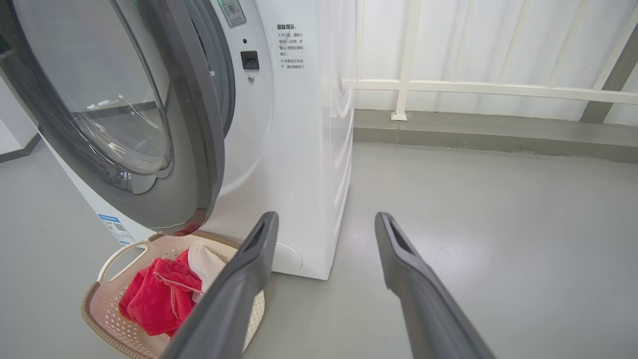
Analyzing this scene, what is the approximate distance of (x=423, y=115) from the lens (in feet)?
3.752

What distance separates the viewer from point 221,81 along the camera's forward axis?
0.332m

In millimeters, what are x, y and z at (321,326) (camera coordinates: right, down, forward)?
(8, 283, 461)

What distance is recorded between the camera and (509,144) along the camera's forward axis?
1008mm

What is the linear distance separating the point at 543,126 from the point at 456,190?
2.144 feet

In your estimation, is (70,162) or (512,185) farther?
(512,185)

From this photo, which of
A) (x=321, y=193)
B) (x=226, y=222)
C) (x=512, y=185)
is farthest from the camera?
(x=512, y=185)

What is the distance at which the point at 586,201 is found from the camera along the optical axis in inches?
28.18

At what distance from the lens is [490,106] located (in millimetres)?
1120

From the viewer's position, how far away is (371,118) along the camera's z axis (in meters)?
1.124

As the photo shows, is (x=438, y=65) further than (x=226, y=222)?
Yes

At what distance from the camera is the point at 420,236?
0.643 m

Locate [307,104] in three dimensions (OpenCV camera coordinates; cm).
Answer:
(-1.3, -9.2, 30.8)

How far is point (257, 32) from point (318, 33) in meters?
0.079

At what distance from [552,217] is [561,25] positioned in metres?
0.756

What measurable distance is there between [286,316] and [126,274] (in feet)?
1.039

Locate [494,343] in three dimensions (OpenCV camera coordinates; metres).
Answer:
(0.314, 0.294, 0.416)

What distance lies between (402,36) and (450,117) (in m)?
0.432

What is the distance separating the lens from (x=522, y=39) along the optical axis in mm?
913

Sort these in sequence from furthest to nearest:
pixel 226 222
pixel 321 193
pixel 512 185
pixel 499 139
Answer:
1. pixel 499 139
2. pixel 512 185
3. pixel 226 222
4. pixel 321 193

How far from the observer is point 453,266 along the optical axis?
55.7 cm

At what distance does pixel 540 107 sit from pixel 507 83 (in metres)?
0.241
